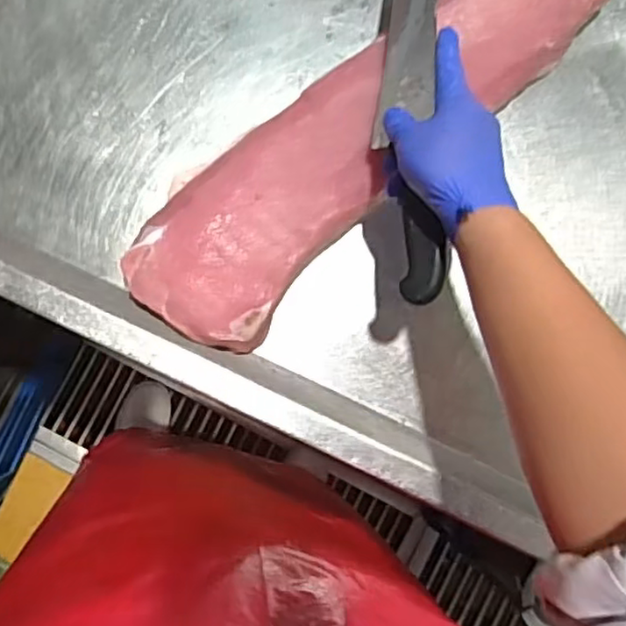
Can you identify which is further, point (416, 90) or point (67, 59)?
point (67, 59)

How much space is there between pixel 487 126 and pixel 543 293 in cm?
14.7

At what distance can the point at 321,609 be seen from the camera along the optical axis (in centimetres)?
37.1

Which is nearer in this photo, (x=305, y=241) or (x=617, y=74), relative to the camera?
(x=305, y=241)

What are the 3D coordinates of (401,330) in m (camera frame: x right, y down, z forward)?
(0.074, 0.015, 0.583)

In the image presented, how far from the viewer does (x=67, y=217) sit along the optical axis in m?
0.56

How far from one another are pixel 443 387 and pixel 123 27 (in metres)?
0.43

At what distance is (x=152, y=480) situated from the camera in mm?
727

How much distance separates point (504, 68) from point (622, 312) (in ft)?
0.78

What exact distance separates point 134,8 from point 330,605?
52.3 centimetres

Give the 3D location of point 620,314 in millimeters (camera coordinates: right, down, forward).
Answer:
(268, 0, 612)

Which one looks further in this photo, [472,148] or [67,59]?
[67,59]

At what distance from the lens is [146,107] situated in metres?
0.58

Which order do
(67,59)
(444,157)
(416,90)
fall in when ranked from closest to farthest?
(444,157)
(416,90)
(67,59)

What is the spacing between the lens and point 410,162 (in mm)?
458

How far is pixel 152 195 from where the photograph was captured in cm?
57.4

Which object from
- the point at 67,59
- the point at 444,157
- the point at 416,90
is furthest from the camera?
the point at 67,59

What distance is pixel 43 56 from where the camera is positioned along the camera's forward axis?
1.910ft

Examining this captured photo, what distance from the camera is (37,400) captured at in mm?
1243

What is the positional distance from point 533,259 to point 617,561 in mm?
173

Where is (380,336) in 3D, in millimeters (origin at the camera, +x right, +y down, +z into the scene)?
(57, 19, 584)

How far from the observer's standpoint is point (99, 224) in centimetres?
56.5

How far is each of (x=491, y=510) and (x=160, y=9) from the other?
525 millimetres
